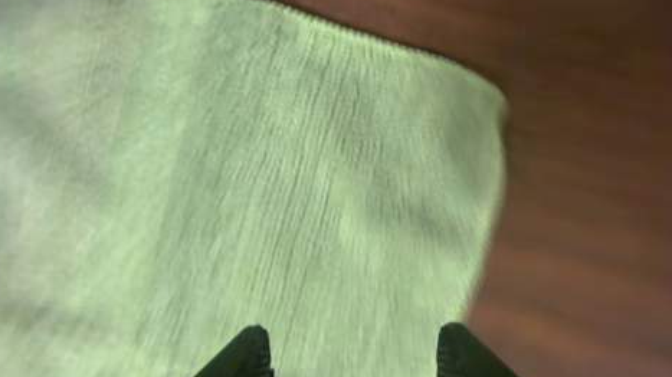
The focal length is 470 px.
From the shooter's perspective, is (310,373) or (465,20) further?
(310,373)

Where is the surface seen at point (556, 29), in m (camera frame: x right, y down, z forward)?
(0.083, -0.060, 0.172)

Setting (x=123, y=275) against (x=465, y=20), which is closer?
(x=465, y=20)

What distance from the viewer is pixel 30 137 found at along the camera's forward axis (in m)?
0.19

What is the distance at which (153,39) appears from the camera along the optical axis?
18.3 cm

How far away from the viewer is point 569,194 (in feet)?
0.59

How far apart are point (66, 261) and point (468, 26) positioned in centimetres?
18.7

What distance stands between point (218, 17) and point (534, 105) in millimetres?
126

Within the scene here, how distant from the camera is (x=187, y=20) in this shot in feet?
0.59

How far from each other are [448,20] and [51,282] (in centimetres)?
19.3

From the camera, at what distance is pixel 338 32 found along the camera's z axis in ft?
0.58

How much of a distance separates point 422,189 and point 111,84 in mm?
129

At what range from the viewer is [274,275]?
0.19 m

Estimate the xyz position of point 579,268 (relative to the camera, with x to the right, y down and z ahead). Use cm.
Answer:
(9.7, 3.2, 18.2)

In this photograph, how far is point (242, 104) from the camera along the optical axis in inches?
7.21

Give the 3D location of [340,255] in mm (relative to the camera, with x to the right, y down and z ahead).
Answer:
(2, 27, 188)

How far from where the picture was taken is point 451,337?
86mm

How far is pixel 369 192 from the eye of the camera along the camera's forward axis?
0.18 metres

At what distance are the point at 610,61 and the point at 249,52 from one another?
13.7 cm

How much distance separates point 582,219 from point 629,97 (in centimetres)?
5.0
